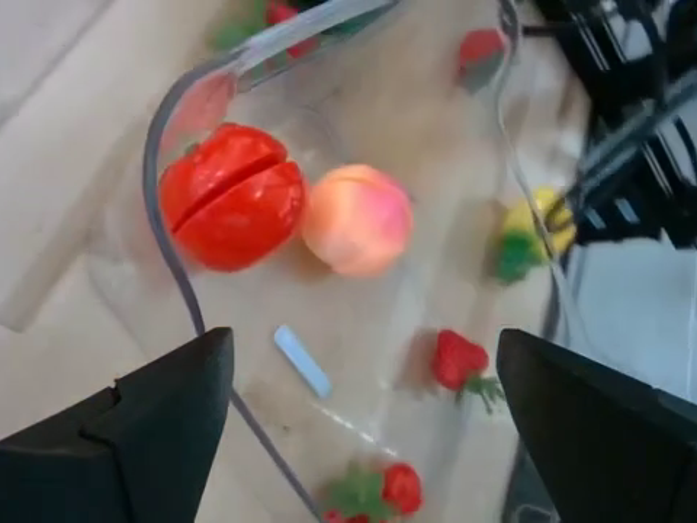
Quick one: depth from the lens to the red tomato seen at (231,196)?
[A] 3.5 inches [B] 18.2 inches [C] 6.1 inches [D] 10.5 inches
C
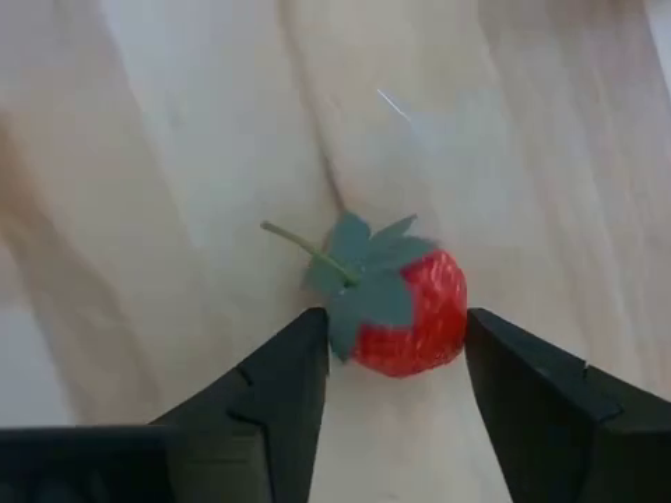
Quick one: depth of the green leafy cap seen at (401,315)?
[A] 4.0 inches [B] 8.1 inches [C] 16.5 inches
A
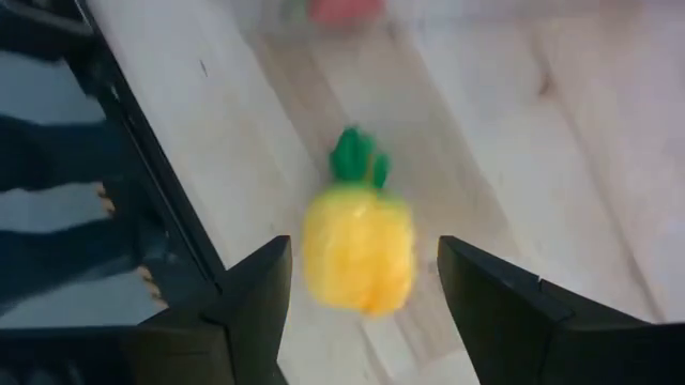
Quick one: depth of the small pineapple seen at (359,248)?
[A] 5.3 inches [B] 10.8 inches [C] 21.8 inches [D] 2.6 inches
A
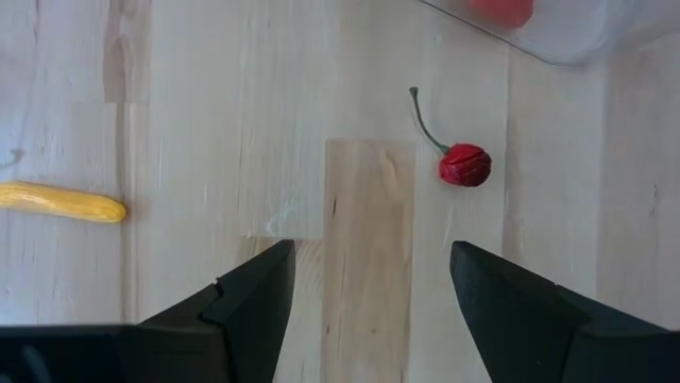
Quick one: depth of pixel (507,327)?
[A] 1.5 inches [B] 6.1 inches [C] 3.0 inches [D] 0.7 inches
C
